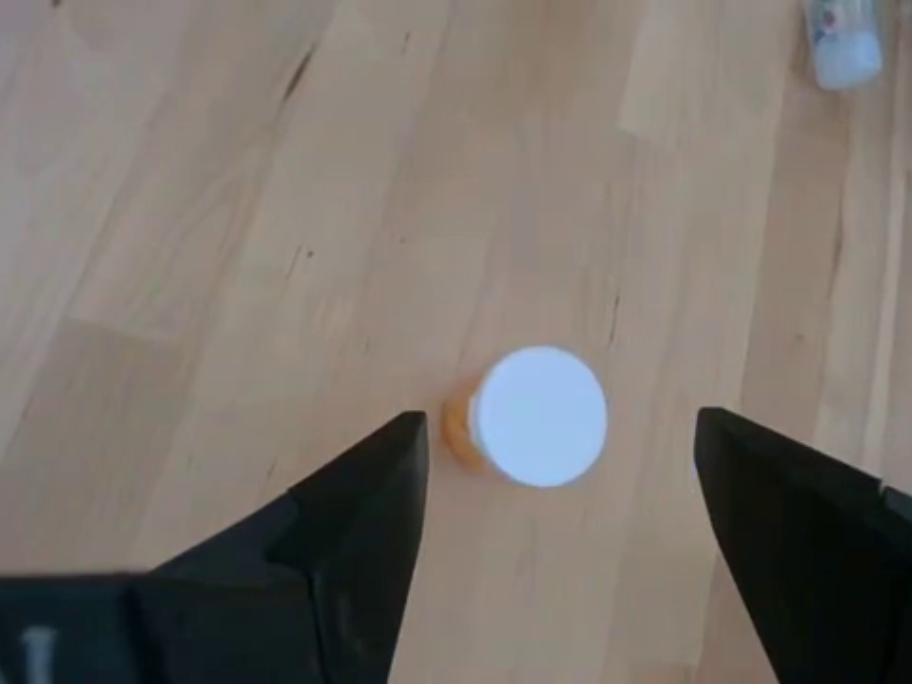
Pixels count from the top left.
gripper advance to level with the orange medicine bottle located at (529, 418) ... 0.08 meters
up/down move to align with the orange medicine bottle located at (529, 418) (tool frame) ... 0.04 meters down
